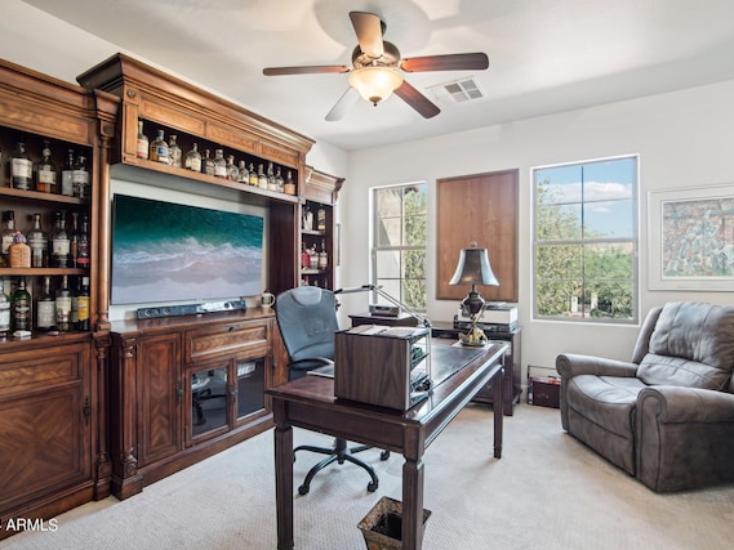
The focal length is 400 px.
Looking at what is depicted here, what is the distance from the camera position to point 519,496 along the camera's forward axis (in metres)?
2.17

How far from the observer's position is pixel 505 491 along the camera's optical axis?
7.31ft

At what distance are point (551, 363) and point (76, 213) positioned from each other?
3.91 meters

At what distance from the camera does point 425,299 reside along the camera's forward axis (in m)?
4.49

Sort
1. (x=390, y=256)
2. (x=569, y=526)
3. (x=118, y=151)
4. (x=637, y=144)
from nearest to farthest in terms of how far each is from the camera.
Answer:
(x=569, y=526), (x=118, y=151), (x=637, y=144), (x=390, y=256)

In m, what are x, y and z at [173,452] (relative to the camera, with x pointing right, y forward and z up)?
(-1.20, 2.51, -1.11)

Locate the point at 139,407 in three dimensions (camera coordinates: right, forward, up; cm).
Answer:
(-130, 233, -76)

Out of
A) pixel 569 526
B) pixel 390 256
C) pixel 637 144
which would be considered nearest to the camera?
pixel 569 526

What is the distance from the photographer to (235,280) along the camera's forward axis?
3401 millimetres

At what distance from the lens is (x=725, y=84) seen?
9.94 feet

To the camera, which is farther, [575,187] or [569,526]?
[575,187]

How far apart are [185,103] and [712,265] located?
409 cm

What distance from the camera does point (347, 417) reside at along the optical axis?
59.5 inches

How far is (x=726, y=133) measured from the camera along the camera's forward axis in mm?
3037

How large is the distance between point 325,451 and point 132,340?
1.31m

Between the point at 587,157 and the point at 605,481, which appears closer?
the point at 605,481

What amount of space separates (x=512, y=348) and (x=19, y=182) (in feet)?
11.7

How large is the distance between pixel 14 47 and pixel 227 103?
1.10 meters

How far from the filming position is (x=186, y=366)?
2571 mm

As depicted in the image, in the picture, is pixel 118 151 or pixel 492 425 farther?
pixel 492 425

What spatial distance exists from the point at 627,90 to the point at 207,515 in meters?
4.18

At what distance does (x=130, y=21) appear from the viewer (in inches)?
92.7

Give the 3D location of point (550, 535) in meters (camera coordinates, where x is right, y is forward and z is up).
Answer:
(0.87, 1.85, -1.23)
